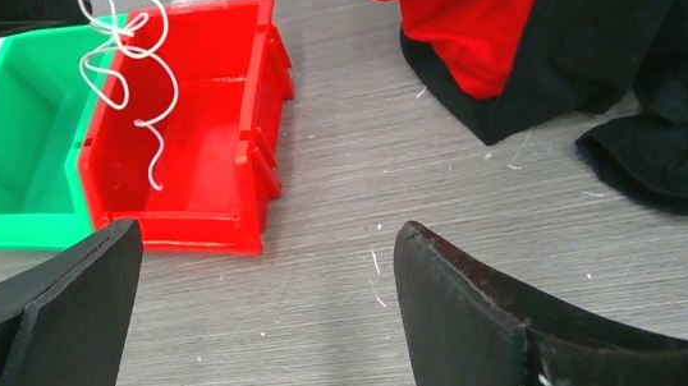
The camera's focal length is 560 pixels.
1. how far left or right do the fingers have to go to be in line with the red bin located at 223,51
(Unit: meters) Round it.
Approximately 0.04 meters to the left.
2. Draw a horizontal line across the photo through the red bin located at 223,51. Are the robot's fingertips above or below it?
The robot's fingertips appear below the red bin located at 223,51 in the photo.
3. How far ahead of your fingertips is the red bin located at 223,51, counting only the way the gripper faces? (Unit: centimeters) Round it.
It's 27 centimeters.
